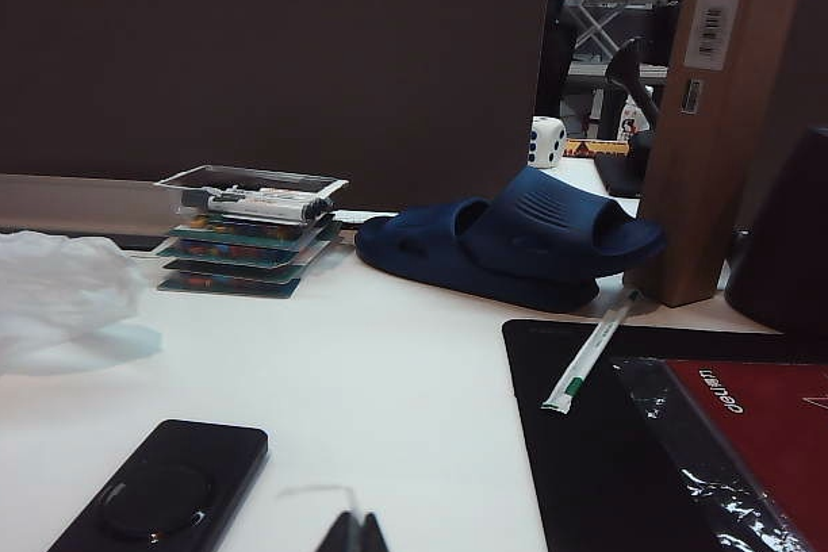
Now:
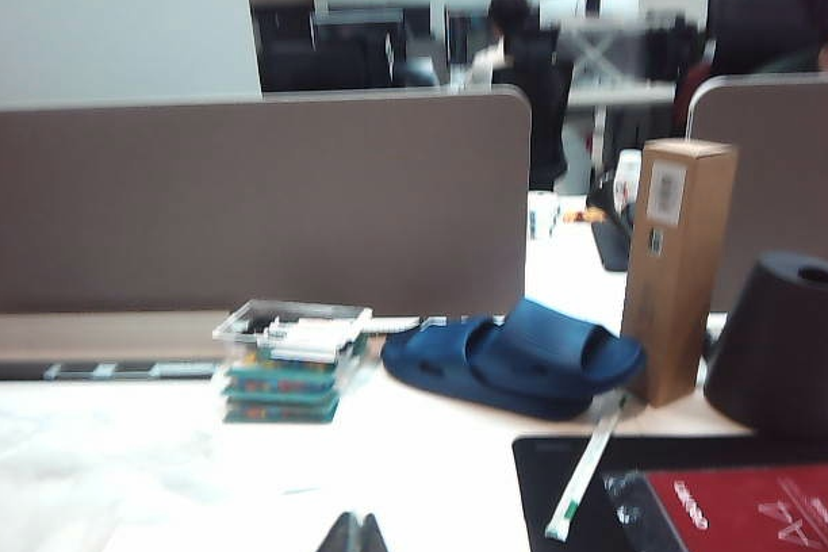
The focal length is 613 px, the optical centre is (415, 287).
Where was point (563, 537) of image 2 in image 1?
[564, 410]
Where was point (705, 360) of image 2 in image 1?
[729, 263]
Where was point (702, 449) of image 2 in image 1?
[729, 342]
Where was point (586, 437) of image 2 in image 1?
[591, 324]
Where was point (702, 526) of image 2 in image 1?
[736, 411]
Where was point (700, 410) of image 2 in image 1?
[721, 312]
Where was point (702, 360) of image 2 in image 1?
[726, 264]
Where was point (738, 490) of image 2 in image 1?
[775, 380]
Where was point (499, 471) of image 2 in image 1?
[486, 349]
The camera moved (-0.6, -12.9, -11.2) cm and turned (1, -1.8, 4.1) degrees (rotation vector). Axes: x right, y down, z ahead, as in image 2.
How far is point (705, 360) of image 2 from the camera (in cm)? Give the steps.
In image 1: (729, 263)
Lens distortion: small
Corrected for the turn = (729, 263) rotated by (-1, 1.8, -4.1) degrees = (751, 250)
Parallax in y = 250 − 360 = -110 px
Pixels from centre = 250 − 287 = -37 px
Depth = (focal length × move down − pixels from centre × move ahead) ÷ parallax = (613 × (-12.9) − (-37) × (-11.2)) ÷ (-110) = (-7907.7 − 414.4) ÷ (-110) = -8322.1 ÷ (-110) = 75.7 cm
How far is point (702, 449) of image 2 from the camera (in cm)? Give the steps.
In image 1: (729, 342)
Lens distortion: small
Corrected for the turn = (729, 342) rotated by (-1, 1.8, -4.1) degrees = (758, 330)
Parallax in y = 330 − 449 = -119 px
Pixels from centre = 330 − 287 = 43 px
Depth = (focal length × move down − pixels from centre × move ahead) ÷ parallax = (613 × (-12.9) − 43 × (-11.2)) ÷ (-119) = (-7907.7 − (-481.6)) ÷ (-119) = -7426.1 ÷ (-119) = 62.4 cm
